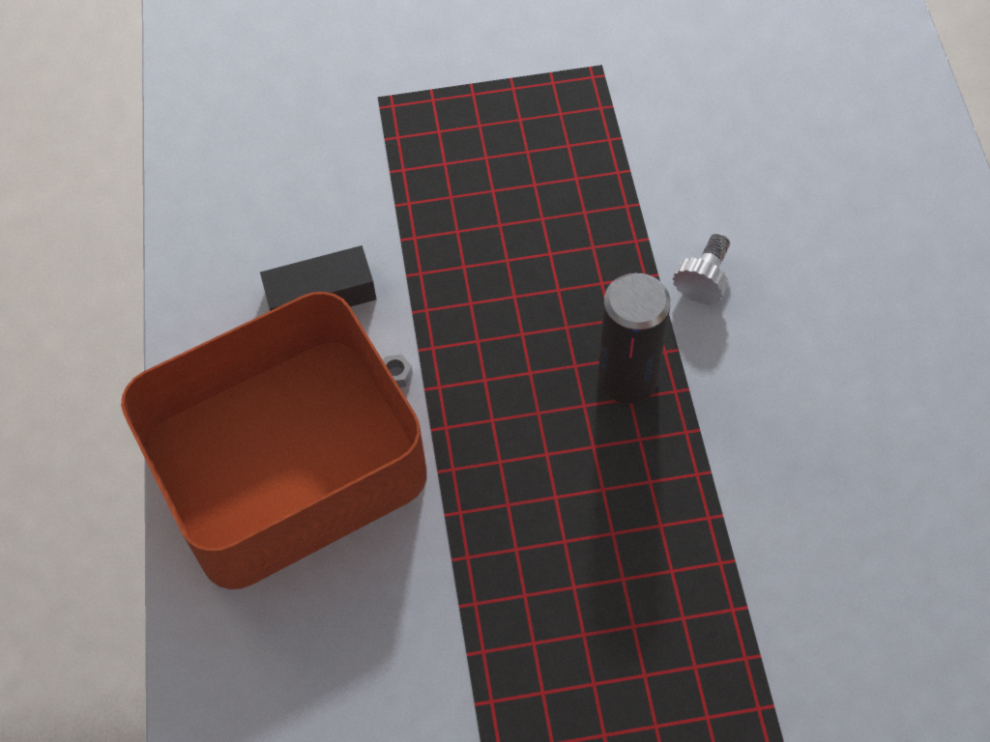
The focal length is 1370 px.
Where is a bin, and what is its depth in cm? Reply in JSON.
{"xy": [276, 438], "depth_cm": 118.6}
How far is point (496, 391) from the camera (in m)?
1.206
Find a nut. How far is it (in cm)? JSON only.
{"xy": [402, 364], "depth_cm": 121.2}
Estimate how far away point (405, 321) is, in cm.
124.5
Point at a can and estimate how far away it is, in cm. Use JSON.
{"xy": [632, 337], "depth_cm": 109.4}
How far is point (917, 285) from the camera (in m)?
1.250
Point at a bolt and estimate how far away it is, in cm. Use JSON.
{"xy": [704, 272], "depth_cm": 120.6}
